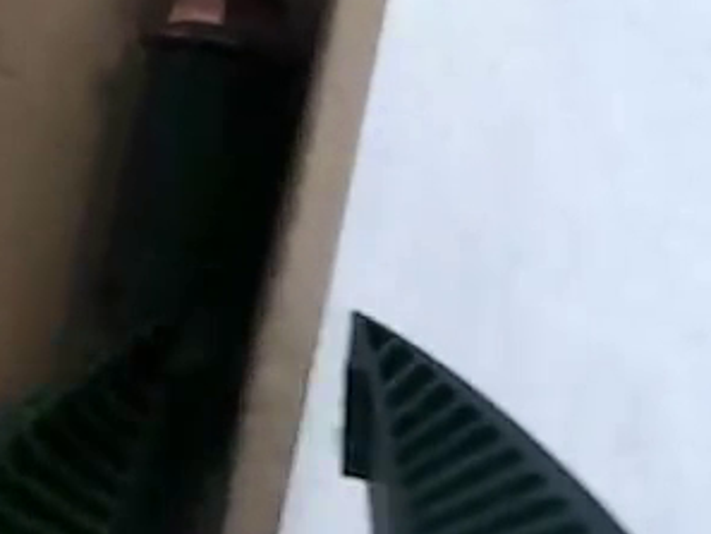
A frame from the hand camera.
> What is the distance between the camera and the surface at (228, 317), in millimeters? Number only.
129
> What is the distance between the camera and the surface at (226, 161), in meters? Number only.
0.128
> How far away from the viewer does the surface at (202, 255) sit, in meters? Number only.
0.128
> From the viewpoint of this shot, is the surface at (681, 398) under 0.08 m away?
no
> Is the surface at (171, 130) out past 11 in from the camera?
no
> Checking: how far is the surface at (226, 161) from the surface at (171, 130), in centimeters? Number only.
0.8
